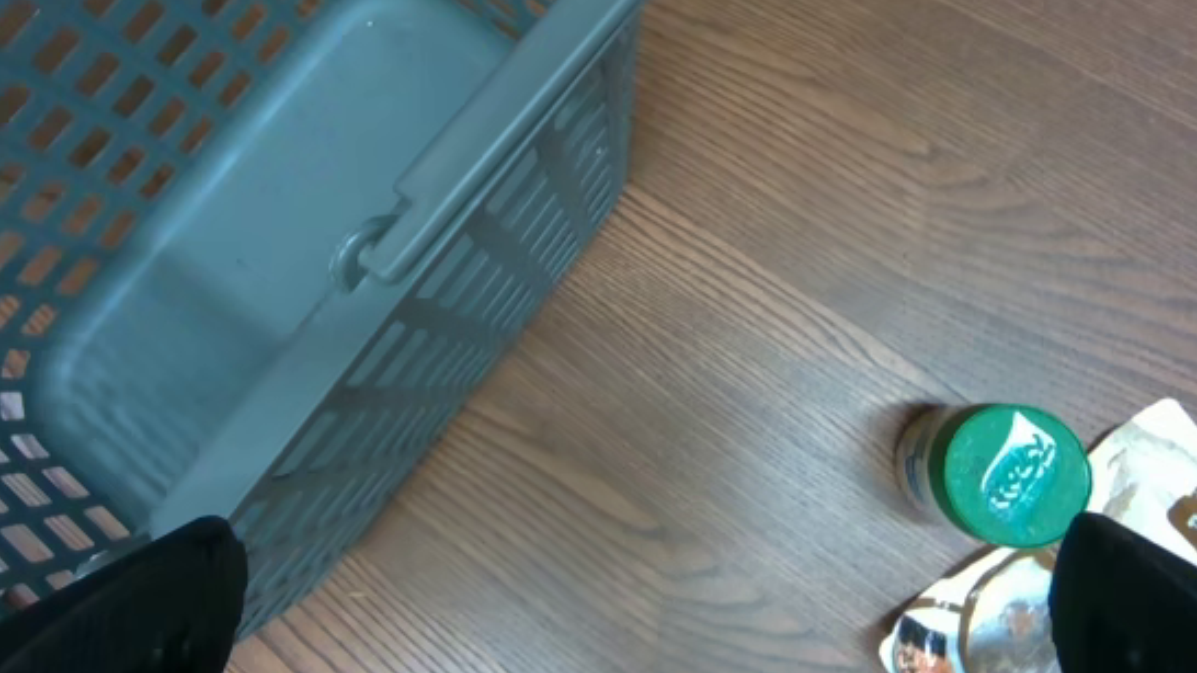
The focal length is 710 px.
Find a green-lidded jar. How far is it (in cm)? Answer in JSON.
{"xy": [989, 459], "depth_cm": 32.3}
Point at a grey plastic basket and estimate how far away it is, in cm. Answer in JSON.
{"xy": [275, 117], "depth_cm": 44.4}
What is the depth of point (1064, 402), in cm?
40.7
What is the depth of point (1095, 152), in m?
0.43
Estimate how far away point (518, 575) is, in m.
0.42
